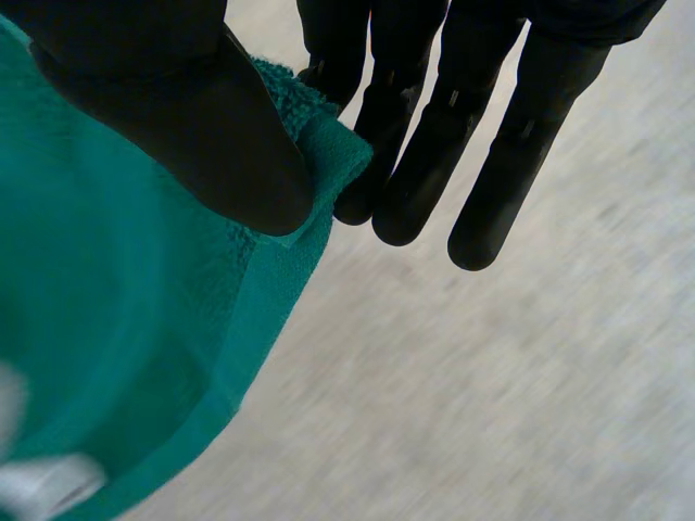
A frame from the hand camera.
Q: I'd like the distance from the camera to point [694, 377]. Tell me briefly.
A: About 564 millimeters.
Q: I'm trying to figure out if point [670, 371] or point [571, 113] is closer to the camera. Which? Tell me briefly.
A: Point [670, 371].
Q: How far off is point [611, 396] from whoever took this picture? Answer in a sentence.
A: The camera is 550 millimeters from point [611, 396].
